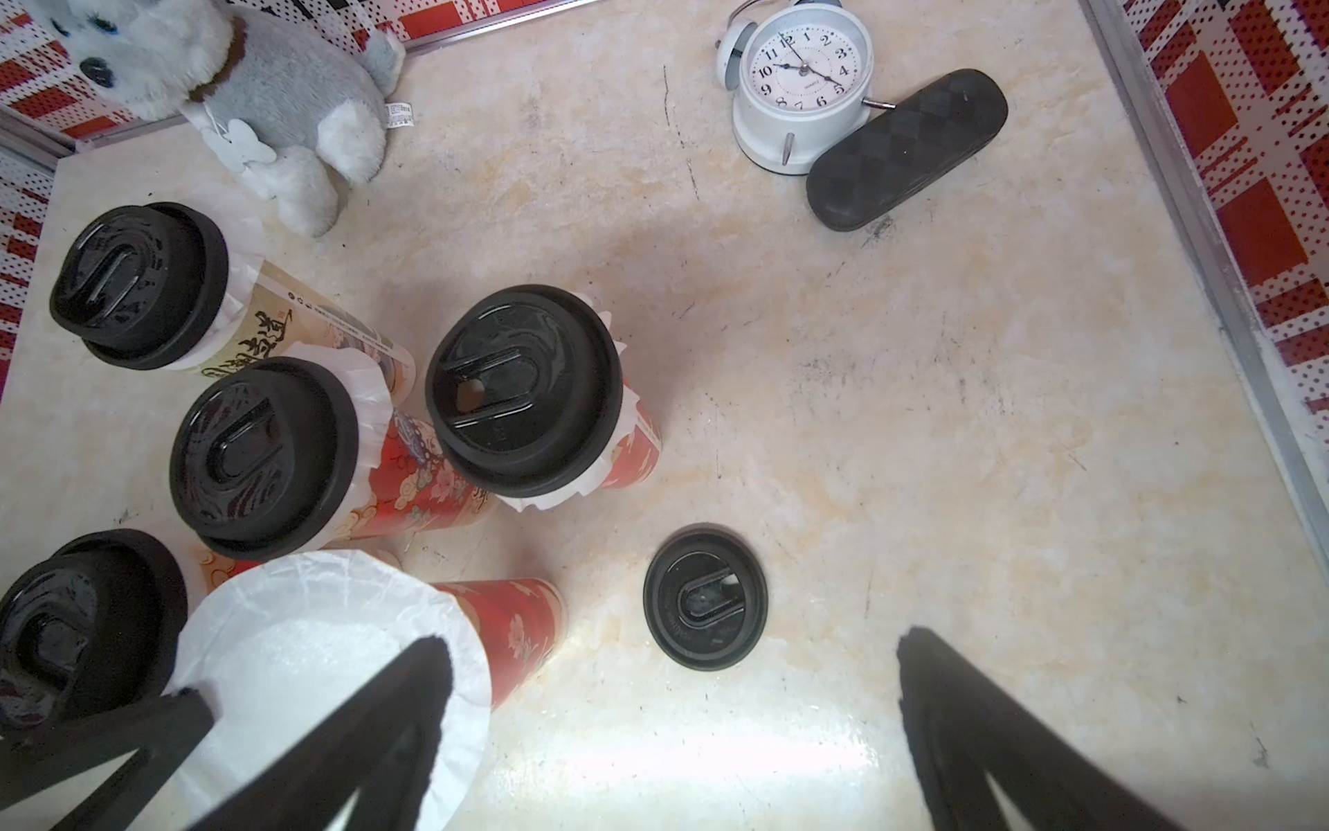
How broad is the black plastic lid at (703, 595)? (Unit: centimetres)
~8.7 cm

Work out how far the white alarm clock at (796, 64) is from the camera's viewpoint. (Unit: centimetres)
~37.6 cm

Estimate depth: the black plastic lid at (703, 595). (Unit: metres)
~0.326 m

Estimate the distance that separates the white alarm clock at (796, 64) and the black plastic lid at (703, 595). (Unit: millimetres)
~393 mm

